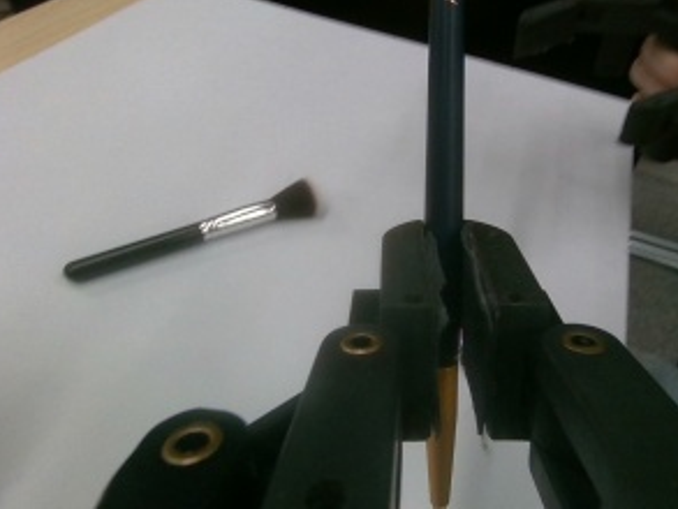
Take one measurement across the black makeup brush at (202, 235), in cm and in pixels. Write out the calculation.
Physical size ≈ 14.4 cm
Endpoints: (71, 282), (315, 195)
Size in the image = √((315 − 71)² + (282 − 195)²) = 259 px
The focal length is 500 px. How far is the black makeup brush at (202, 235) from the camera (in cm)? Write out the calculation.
Depth = focal length × physical size / size in the image = 500 × 14.4 / 259 = 27.8 cm
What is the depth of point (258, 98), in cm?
41.4
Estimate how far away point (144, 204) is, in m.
0.32
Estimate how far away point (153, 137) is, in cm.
36.4
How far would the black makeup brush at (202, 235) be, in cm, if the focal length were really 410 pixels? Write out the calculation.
Depth = focal length × physical size / size in the image = 410 × 14.4 / 259 = 22.8 cm
